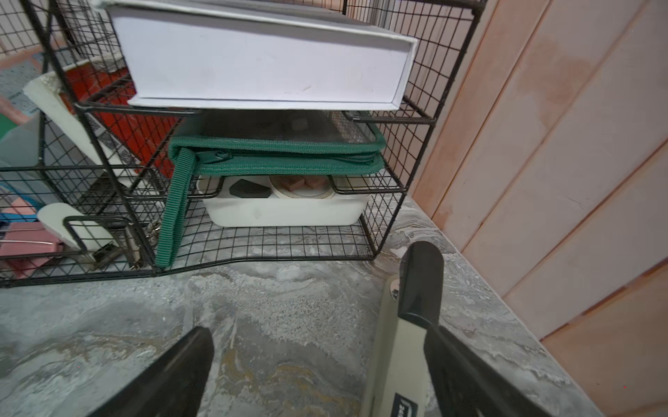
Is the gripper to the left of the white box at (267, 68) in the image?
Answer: no
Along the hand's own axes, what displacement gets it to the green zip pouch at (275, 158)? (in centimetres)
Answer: 4.2 centimetres to the left, 3.3 centimetres up and 12.9 centimetres forward
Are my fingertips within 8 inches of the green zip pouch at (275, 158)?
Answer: yes
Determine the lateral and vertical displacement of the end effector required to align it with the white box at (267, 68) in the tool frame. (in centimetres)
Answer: 3.4 centimetres to the left and 9.4 centimetres up
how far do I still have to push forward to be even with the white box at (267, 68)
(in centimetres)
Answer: approximately 9.5 centimetres
